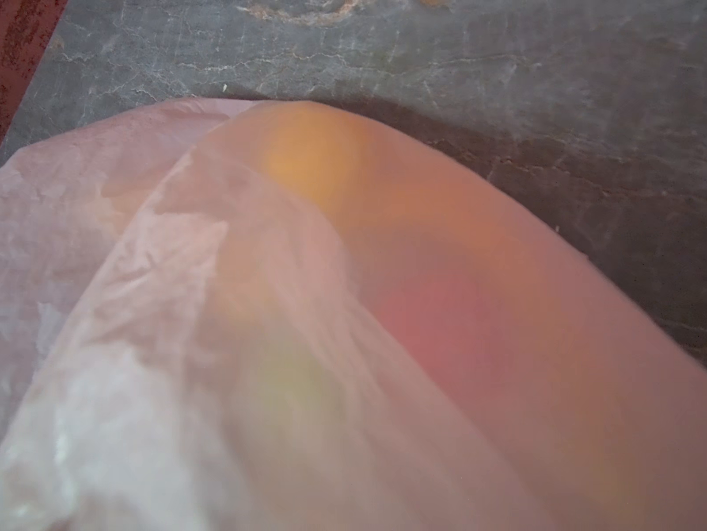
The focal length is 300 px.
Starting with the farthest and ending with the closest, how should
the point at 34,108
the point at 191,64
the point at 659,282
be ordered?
the point at 34,108
the point at 191,64
the point at 659,282

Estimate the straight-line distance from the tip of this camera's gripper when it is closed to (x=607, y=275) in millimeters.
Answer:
179

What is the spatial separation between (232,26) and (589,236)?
30.1 centimetres

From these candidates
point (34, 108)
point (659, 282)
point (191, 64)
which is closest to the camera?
point (659, 282)

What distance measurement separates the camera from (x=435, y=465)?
3.27 inches

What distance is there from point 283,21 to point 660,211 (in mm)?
279

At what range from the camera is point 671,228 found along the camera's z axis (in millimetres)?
176

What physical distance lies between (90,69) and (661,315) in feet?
1.597

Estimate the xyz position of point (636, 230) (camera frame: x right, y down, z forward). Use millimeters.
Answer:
(157, -19, 179)

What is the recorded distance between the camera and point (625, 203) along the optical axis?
0.595ft

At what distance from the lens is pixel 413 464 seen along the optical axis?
0.127 meters

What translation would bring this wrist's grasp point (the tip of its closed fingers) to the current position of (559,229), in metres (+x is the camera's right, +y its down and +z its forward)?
(0.130, -0.068, 0.092)

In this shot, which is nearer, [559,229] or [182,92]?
[559,229]

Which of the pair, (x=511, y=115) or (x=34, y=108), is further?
(x=34, y=108)

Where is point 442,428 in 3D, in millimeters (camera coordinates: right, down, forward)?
(37, 65, 132)

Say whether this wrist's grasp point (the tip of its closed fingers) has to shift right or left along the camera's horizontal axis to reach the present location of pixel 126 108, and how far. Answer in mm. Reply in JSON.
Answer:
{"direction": "left", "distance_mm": 205}

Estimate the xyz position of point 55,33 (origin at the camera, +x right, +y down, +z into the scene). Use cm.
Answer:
(-31.8, -23.1, 28.6)

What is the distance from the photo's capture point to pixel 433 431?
131mm

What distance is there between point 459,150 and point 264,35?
180 millimetres

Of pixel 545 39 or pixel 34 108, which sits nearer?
pixel 545 39

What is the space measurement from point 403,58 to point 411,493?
23.9 centimetres

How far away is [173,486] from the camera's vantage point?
0.124 meters

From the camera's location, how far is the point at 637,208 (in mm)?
180

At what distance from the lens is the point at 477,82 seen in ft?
0.658

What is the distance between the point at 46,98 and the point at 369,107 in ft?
1.137

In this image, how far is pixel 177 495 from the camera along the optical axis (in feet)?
0.406
